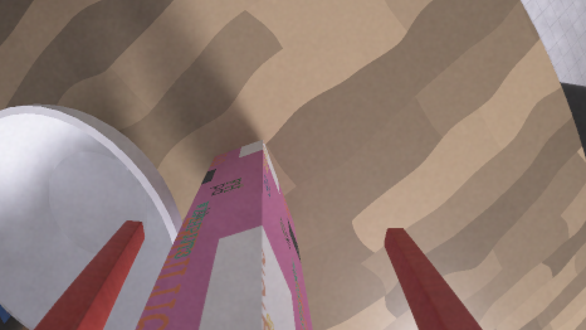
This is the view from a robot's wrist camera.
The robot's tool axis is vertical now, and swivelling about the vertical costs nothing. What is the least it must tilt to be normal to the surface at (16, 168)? 51 degrees
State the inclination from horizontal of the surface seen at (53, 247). 44 degrees
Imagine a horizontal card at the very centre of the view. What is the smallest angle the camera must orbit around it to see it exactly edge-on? 72 degrees
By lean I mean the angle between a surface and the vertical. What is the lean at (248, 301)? 0 degrees
